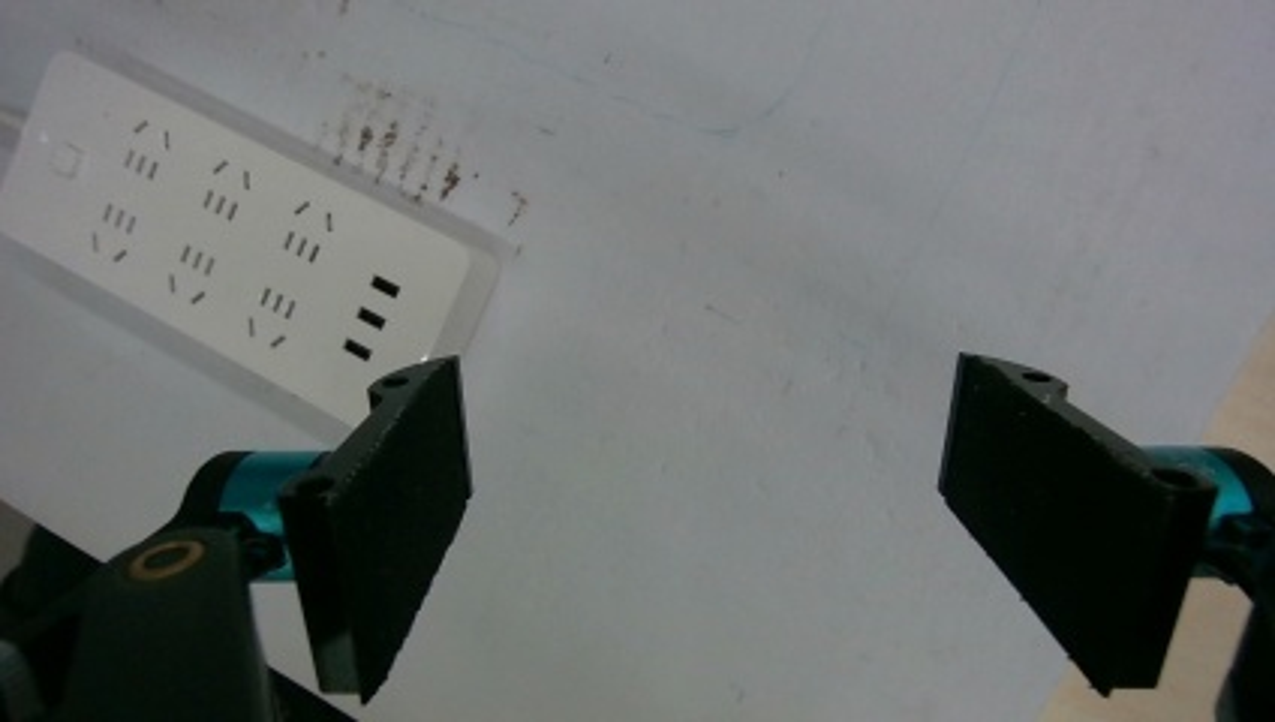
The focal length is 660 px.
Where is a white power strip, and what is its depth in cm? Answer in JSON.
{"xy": [293, 272], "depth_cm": 26.5}
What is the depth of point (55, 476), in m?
0.315
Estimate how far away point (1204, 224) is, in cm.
24.0
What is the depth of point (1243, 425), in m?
0.239
